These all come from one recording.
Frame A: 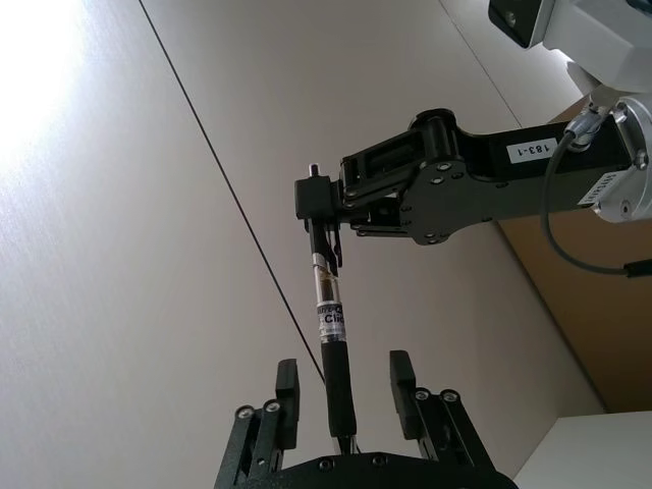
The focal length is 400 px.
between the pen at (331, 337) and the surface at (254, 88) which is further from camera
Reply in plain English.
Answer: That would be the surface at (254, 88).
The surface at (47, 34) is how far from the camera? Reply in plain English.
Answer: It's about 0.564 m away.
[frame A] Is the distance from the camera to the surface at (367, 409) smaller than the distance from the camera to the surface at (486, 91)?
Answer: Yes.
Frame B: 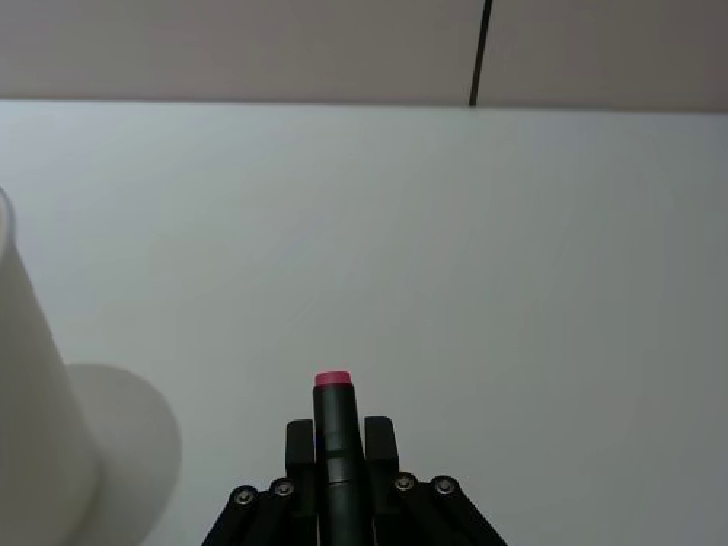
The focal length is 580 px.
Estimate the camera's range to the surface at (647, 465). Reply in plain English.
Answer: Somewhere near 0.225 m.
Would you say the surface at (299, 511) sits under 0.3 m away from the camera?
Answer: Yes.
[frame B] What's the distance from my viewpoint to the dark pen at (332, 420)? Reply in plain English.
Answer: Depth: 0.157 m.
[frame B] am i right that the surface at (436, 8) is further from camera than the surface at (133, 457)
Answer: Yes.
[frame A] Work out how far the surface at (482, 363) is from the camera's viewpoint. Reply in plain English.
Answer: The camera is 0.723 m from the surface at (482, 363).
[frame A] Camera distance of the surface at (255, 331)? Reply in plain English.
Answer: It's roughly 0.545 m from the lens.
